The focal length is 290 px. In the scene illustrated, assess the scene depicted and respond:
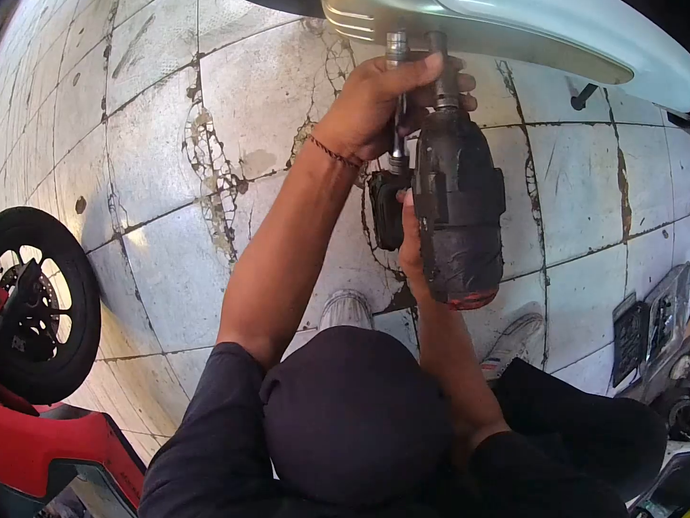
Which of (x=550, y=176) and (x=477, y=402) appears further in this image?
(x=550, y=176)

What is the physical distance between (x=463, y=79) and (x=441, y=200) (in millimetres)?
111

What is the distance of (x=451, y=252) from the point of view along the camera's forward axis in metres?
0.209

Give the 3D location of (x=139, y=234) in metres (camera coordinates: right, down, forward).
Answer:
(-0.465, -0.055, 0.539)

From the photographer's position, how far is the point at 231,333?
29.1 cm

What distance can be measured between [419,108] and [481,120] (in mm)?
297

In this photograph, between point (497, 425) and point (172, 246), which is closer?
point (497, 425)

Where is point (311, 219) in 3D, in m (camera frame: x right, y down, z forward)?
(-0.032, -0.037, 0.274)

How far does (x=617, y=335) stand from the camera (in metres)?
0.536

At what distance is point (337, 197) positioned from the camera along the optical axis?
0.933 ft

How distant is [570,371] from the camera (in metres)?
0.568

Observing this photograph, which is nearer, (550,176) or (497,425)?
(497,425)

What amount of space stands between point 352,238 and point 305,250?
23.9 cm

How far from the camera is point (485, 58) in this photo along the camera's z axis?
1.388 ft

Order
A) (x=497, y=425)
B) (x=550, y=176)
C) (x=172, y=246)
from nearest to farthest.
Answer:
(x=497, y=425), (x=550, y=176), (x=172, y=246)

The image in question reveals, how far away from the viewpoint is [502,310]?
537 millimetres

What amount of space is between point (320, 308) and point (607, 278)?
0.695 meters

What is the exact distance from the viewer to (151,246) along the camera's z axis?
21.36 inches

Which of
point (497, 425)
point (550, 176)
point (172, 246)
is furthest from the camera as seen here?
point (172, 246)

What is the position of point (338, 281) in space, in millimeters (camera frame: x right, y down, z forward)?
(-11, 41, 532)

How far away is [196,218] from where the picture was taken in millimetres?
524

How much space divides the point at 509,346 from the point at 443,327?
1.053ft

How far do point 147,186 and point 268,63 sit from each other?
0.352 meters
